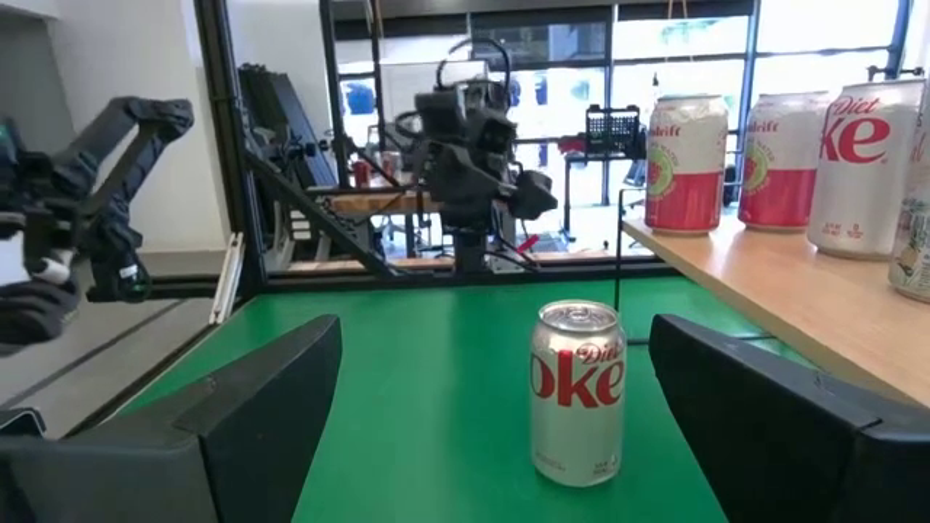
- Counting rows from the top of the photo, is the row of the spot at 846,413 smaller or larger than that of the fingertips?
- larger
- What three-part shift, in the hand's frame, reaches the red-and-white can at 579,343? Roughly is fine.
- right 0.07m, then down 0.10m, then forward 0.18m
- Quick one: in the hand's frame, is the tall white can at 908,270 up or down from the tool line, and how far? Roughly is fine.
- down 0.04m
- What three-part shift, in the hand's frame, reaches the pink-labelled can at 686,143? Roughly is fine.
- right 0.19m, then up 0.01m, then forward 0.33m
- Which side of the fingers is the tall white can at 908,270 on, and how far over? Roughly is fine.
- right 0.24m
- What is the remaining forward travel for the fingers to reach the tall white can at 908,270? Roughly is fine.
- 0.15m
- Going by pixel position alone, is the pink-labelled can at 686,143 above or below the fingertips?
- above
